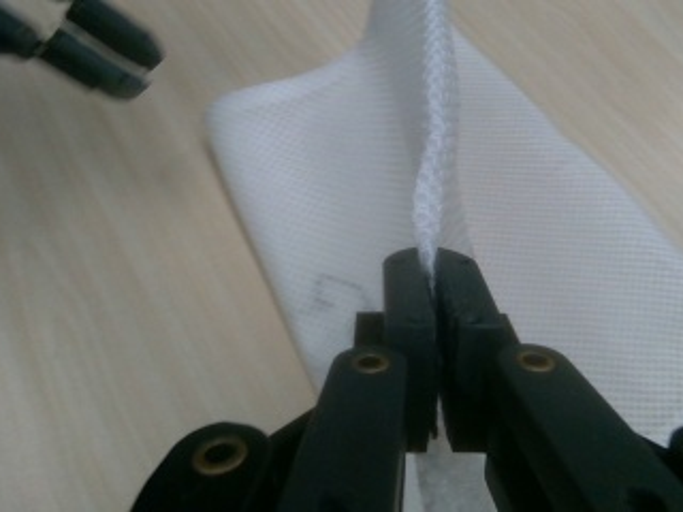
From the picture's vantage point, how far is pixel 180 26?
1.011 feet

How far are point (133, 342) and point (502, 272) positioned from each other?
18.8 centimetres

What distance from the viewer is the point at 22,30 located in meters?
0.20

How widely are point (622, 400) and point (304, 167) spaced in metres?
0.20

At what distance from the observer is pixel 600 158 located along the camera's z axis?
26.0cm

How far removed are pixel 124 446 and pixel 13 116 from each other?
20.3 cm

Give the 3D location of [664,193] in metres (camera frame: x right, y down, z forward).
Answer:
(0.187, -0.037, 0.252)

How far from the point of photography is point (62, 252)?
0.838ft

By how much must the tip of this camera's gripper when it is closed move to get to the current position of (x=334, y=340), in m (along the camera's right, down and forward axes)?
(-0.022, 0.034, 0.115)

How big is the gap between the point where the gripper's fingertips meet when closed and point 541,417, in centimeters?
5.8

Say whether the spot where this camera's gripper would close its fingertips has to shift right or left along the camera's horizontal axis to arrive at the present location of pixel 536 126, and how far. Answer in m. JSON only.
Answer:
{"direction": "right", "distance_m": 0.095}

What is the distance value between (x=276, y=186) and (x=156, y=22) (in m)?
0.15

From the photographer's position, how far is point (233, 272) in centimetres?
25.3

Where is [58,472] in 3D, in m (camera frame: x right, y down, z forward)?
(-0.125, 0.096, 0.217)

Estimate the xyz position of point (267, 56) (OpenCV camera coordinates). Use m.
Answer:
(-0.046, -0.127, 0.299)

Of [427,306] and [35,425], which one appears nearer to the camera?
[427,306]

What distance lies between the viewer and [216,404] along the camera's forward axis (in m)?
0.23

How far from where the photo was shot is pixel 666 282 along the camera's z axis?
0.22 m

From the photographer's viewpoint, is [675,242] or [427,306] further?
[675,242]

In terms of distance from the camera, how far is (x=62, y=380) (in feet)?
0.76

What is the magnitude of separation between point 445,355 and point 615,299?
0.602 feet

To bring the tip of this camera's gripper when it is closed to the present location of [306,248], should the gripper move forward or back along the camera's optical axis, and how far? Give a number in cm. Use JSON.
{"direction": "forward", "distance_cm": 13.2}

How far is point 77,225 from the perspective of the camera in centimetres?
26.0

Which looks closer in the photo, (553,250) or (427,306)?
(427,306)

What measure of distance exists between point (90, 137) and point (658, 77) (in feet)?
1.14
